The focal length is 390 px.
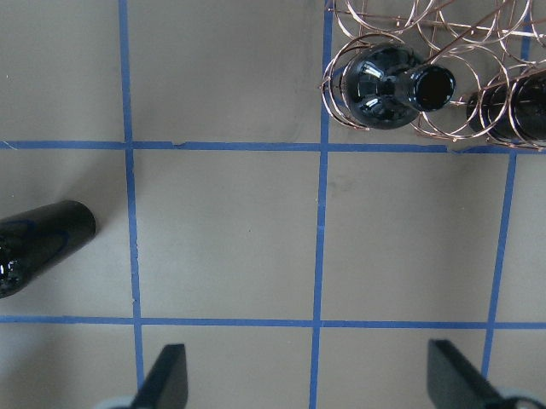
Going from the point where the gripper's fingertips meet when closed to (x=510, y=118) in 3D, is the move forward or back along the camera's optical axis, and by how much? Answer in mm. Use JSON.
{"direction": "forward", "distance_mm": 220}

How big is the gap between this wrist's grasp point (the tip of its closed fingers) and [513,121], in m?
0.335

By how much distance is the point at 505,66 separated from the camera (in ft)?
1.543

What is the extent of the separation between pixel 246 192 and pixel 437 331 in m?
0.321

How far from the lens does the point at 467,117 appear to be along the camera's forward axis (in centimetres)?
48.0

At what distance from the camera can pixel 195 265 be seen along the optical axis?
1.712ft

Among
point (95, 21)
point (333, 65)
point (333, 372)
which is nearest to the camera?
point (333, 65)

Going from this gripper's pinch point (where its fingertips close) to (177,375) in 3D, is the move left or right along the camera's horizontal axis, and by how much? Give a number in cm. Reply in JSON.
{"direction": "left", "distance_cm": 4.4}

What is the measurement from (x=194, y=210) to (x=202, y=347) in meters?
0.193

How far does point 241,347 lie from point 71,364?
24.2 centimetres

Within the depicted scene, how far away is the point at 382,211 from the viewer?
0.507 metres

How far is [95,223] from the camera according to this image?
51.2 centimetres

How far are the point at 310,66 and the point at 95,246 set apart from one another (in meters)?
0.360

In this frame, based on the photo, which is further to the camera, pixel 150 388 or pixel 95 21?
pixel 95 21

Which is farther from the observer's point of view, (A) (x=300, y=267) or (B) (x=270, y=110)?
(A) (x=300, y=267)

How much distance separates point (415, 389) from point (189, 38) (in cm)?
55.5

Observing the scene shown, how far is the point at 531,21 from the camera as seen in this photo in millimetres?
464

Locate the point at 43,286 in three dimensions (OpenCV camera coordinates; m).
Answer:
(-0.317, 0.114, 0.530)

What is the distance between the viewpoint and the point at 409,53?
31.8cm

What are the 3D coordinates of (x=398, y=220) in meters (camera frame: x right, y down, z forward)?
(0.156, 0.023, 0.509)

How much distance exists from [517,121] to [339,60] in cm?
20.4

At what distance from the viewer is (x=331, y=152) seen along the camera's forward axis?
49.3cm

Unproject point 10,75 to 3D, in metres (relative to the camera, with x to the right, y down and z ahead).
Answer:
(-0.325, -0.154, 0.476)

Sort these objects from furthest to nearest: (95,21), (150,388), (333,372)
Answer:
(333,372)
(95,21)
(150,388)

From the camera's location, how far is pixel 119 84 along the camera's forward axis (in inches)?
18.82

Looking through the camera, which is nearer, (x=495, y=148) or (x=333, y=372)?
(x=495, y=148)

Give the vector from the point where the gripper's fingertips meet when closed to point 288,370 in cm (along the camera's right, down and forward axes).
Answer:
(0.4, 17.5, 39.1)
